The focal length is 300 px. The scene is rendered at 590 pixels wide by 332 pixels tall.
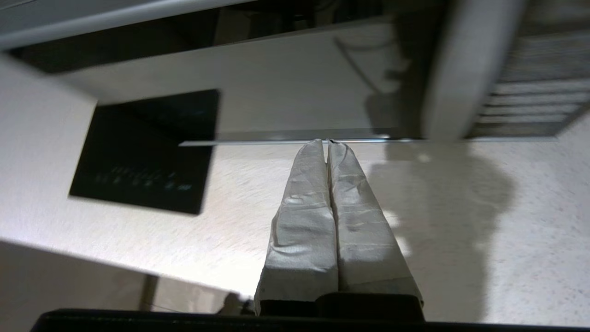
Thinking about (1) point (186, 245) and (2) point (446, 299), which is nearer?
(2) point (446, 299)

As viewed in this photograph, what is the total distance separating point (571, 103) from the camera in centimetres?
24.2

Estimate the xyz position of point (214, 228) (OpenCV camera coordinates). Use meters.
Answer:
(-0.125, 0.095, 0.450)

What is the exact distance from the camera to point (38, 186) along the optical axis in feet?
2.140

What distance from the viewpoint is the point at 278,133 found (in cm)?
39.8

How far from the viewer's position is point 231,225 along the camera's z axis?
0.440 metres

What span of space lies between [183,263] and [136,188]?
17.4 centimetres

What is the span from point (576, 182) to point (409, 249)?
181 millimetres

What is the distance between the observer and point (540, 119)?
275 millimetres

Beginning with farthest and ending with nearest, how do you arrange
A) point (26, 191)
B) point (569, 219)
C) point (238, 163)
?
point (26, 191)
point (238, 163)
point (569, 219)

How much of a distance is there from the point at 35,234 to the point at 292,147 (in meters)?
0.606

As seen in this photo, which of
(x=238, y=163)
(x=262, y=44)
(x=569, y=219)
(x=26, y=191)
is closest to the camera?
(x=262, y=44)

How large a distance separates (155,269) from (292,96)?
0.377 metres

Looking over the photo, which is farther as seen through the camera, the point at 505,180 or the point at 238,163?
the point at 238,163

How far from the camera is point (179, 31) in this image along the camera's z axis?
0.667ft

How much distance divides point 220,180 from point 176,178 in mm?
91

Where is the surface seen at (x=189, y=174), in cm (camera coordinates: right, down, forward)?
(-17.8, 1.4, 48.9)

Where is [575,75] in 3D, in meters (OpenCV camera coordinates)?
(0.195, -0.064, 0.203)

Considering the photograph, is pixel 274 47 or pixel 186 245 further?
pixel 186 245

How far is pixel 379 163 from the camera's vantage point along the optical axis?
378 millimetres

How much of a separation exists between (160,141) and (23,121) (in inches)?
19.68

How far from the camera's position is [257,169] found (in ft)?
1.455

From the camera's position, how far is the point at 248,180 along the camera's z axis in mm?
445
